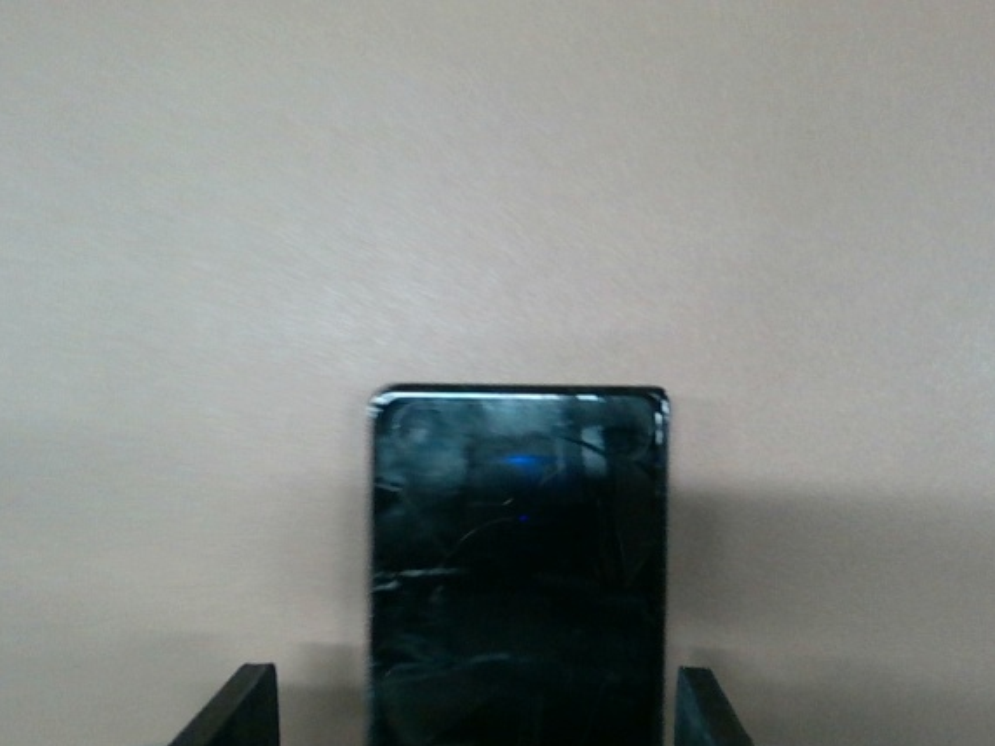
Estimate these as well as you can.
| end effector tip to the black flip phone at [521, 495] distance | 5cm. |
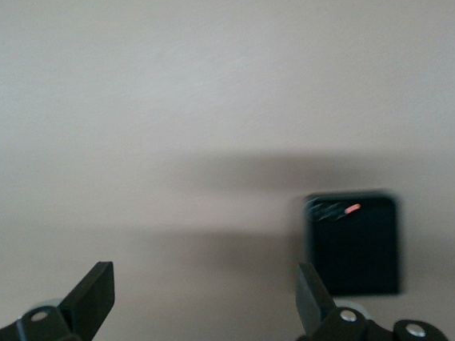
| end effector tip to the black flip phone distance | 11cm. |
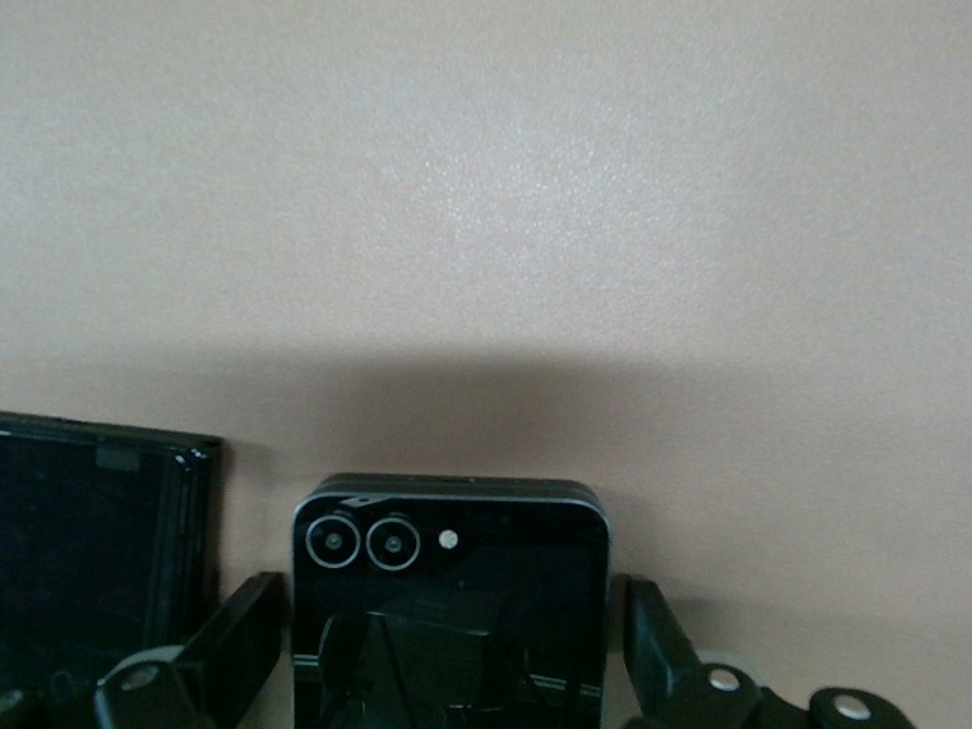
| end effector tip to the black flip phone at [450, 596] distance | 4cm. |
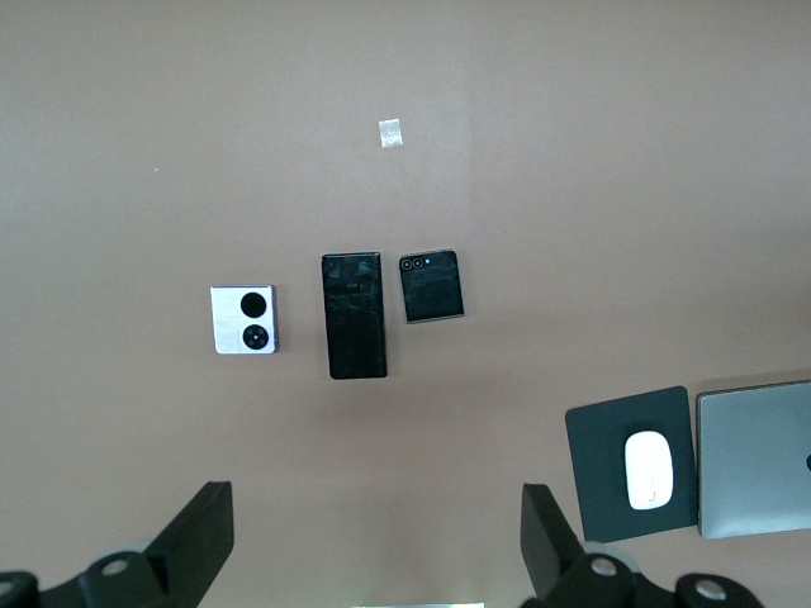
| end effector tip to the black flip phone at [350, 275] distance | 45cm. |
